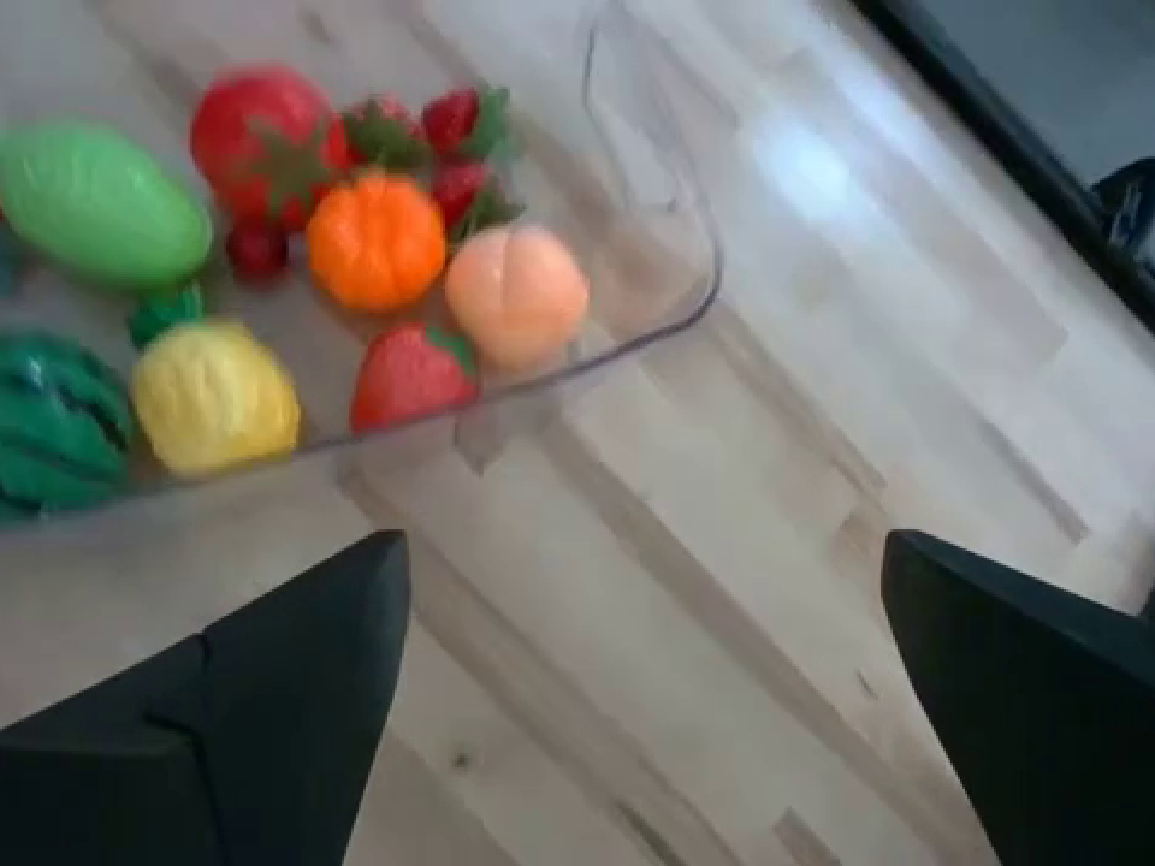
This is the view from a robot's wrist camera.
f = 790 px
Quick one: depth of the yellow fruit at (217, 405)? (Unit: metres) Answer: I'd say 0.24 metres.
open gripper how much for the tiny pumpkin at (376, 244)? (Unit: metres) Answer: About 0.05 metres.
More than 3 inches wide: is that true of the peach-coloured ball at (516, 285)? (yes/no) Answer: No
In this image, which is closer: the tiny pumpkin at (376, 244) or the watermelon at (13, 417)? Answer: The watermelon is the nearer one.
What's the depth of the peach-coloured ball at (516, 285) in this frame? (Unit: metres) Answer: I'd say 0.29 metres.
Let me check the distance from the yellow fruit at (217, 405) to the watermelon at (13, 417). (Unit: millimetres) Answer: I get 52 millimetres.
